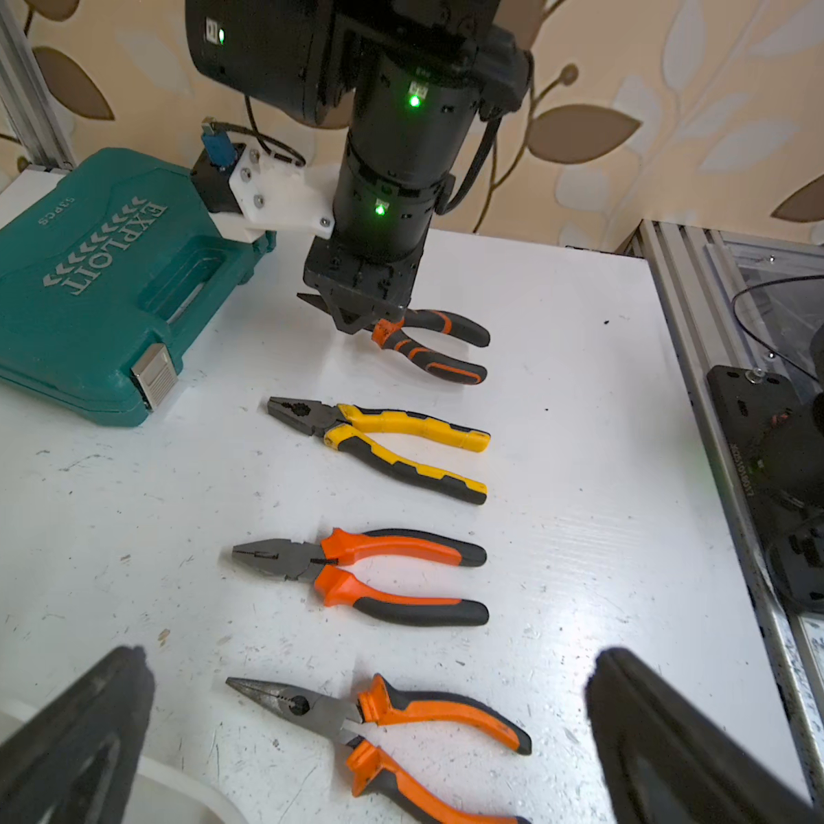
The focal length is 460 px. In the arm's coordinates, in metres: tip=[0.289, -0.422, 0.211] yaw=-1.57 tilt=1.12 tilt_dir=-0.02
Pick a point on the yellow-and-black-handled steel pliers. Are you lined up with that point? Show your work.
Yellow-and-black-handled steel pliers: at (344, 421)
Where the gripper would land if it went straight down: (360, 737)
Error right in the picture ≈ -0.015 m
Error up in the picture ≈ 0.184 m
Picture right, in the arm's axes = (cos(yaw), sin(yaw)) = (cos(-1.57), sin(-1.57)) = (0.001, -1.000)
Picture up, in the arm's axes = (-sin(yaw), cos(yaw)) = (1.000, 0.001)
Move = error right × picture right + error up × picture up = -0.015 × (0.001, -1.000) + 0.184 × (1.000, 0.001) = (0.184, 0.015) m
New position = tip + move = (0.289, -0.422) + (0.184, 0.015) = (0.473, -0.407) m
Length of the move = √(0.184² + 0.015²) = 0.185 m
Lined up (within 0.02 m)? 0.185 ≥ 0.02, so no
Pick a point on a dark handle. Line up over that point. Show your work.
Dark handle: at (422, 318)
Where the gripper would land if it went straight down: (360, 737)
Error right in the picture ≈ 0.049 m
Error up in the picture ≈ 0.282 m
Picture right, in the arm's axes = (cos(yaw), sin(yaw)) = (cos(-1.57), sin(-1.57)) = (0.001, -1.000)
Picture up, in the arm's axes = (-sin(yaw), cos(yaw)) = (1.000, 0.001)
Move = error right × picture right + error up × picture up = 0.049 × (0.001, -1.000) + 0.282 × (1.000, 0.001) = (0.282, -0.049) m
New position = tip + move = (0.289, -0.422) + (0.282, -0.049) = (0.571, -0.471) m
Length of the move = √(0.282² + (-0.049)²) = 0.286 m
Already lined up (within 0.02 m)? 0.286 ≥ 0.02, so no
